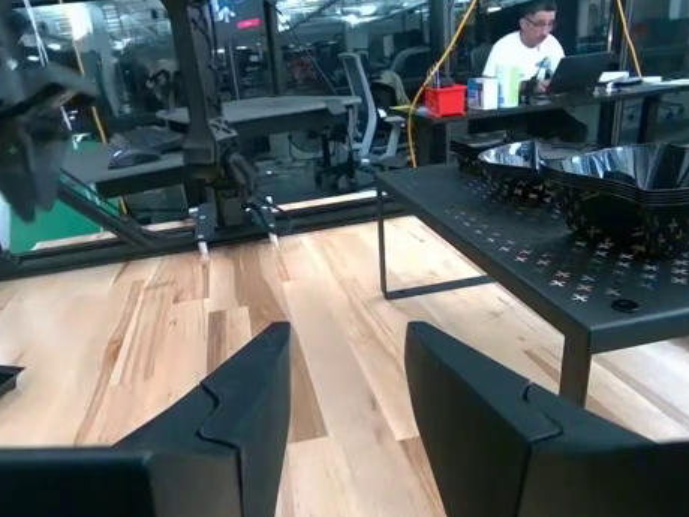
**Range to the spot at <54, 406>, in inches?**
15.4in

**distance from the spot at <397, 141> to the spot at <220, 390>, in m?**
3.189m

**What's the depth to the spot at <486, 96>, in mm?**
2403mm

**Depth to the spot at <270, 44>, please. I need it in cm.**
188.3cm

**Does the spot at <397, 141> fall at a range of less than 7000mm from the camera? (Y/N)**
Y

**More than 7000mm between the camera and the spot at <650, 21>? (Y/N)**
N

